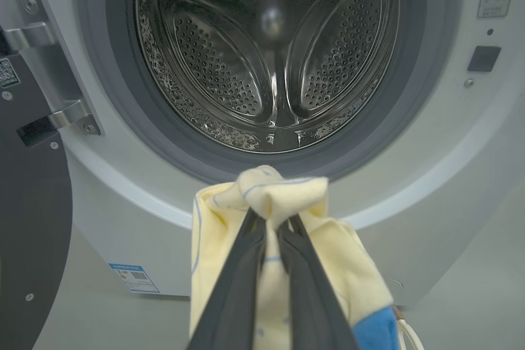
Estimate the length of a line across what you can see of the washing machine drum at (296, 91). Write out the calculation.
Real size ≈ 33.4 cm
Edges: (106, 91), (428, 91)
Size in pixels = 428 - 106 = 322 px
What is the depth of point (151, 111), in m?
0.29
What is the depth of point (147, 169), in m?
0.31
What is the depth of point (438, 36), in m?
0.21
